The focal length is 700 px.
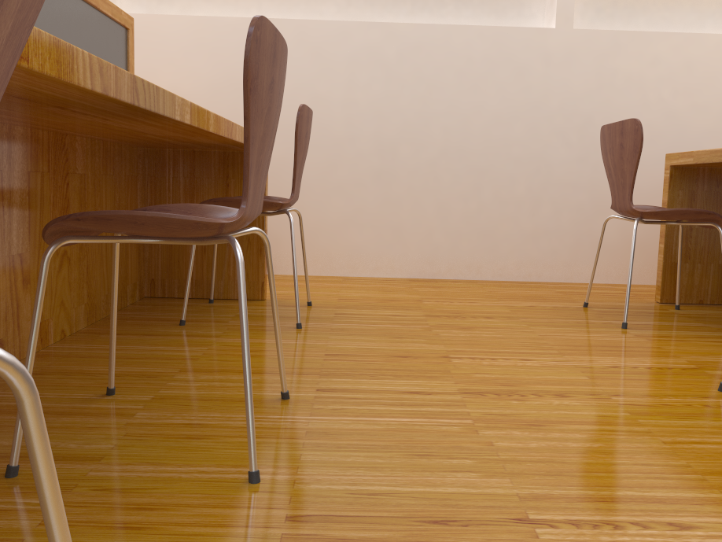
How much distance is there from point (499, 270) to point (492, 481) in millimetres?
2402

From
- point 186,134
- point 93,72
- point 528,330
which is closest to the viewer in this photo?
point 93,72

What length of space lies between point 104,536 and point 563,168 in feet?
9.49

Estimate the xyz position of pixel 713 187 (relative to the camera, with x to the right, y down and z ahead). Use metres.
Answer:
(1.42, -0.33, 2.77)

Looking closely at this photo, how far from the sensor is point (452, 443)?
1.22 meters

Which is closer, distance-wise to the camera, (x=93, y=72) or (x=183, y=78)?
(x=93, y=72)

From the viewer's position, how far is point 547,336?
2134mm

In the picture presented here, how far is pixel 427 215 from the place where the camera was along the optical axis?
3365 millimetres

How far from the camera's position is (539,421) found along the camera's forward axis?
4.42 ft

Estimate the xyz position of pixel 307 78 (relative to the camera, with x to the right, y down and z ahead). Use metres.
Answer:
(-0.25, -0.91, 3.29)

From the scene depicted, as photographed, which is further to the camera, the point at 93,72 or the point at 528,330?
the point at 528,330

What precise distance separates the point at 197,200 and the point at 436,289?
1.09 m

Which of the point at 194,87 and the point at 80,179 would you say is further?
the point at 194,87

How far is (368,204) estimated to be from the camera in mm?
3362

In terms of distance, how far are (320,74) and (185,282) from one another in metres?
1.26

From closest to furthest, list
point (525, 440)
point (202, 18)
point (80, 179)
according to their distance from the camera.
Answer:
point (525, 440) → point (80, 179) → point (202, 18)

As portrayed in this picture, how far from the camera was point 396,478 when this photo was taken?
1.07 m

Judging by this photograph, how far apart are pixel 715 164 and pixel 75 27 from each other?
86.1 inches

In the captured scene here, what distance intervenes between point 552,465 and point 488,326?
1147 millimetres

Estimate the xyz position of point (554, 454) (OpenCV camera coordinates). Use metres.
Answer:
(0.33, 0.31, 1.18)

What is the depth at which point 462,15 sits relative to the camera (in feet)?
11.4

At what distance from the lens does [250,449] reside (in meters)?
1.04

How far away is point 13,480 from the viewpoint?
1.04m
